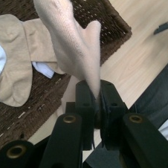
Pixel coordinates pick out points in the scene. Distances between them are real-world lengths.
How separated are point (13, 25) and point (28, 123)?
0.171 metres

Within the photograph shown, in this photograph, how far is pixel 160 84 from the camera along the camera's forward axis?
524 mm

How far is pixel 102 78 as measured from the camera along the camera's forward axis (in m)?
0.380

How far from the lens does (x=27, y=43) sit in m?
0.293

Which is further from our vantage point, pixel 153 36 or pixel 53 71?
pixel 153 36

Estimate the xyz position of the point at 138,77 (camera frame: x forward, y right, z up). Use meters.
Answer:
(0.418, 0.139, 0.016)

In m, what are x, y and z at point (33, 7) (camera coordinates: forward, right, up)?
(0.319, -0.101, 0.155)

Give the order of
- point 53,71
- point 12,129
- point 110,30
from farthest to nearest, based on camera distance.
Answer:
point 53,71
point 110,30
point 12,129

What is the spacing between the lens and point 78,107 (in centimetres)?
7.7

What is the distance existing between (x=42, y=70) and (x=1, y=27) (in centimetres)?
10.2

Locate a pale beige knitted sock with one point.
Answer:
(69, 38)

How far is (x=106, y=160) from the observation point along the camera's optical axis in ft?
1.556

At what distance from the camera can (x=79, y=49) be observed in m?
0.086

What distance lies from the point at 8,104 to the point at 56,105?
4.68 inches

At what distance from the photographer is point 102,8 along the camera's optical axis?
0.865ft

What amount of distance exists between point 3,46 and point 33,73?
0.242ft

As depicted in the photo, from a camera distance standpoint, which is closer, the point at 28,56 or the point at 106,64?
the point at 28,56

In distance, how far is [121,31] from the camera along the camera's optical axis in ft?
0.889
